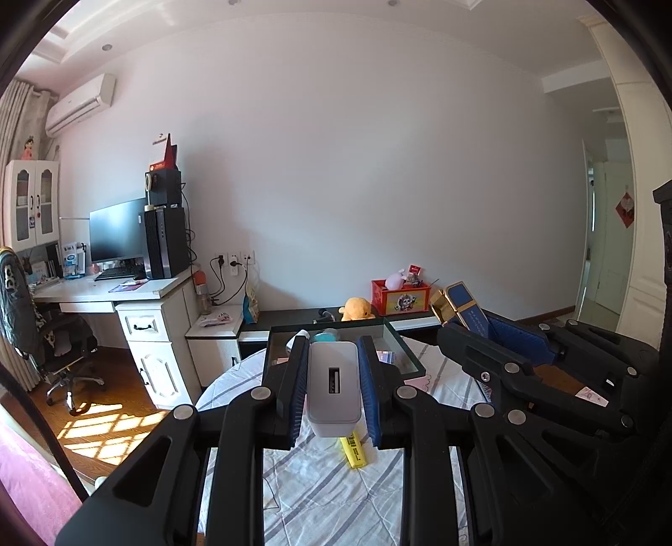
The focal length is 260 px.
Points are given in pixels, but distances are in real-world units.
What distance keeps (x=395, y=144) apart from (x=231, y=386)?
1.623 m

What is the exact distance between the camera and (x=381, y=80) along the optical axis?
1.370 metres

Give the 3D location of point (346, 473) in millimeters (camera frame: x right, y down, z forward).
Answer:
(21, 259, 269)

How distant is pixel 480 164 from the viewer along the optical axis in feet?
5.222

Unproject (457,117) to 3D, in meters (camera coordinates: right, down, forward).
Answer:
(0.941, -1.180, 1.489)

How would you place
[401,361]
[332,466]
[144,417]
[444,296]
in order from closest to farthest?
[444,296] < [332,466] < [401,361] < [144,417]

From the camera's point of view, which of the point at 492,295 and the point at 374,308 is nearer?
the point at 374,308

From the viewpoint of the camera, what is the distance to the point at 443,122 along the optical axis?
58.61 inches

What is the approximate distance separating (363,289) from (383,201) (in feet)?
1.919

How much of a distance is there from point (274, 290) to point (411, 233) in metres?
0.965

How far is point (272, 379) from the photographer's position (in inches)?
3.48

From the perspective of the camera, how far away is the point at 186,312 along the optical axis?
1244 millimetres

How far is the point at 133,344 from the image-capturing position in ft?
3.317

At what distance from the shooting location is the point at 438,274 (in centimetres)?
173.8

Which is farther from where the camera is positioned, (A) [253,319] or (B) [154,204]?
(A) [253,319]

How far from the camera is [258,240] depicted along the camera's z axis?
1.517 m

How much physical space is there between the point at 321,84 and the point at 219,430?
5.940 ft

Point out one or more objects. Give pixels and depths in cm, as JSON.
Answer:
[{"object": "grey charger block", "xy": [334, 384], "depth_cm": 11.0}, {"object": "white desk", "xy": [126, 294], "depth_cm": 95.6}, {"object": "round striped table", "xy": [319, 496], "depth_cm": 23.2}, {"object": "yellow highlighter", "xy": [355, 452], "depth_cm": 29.7}, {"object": "dark green tray", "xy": [405, 355], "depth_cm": 49.3}]
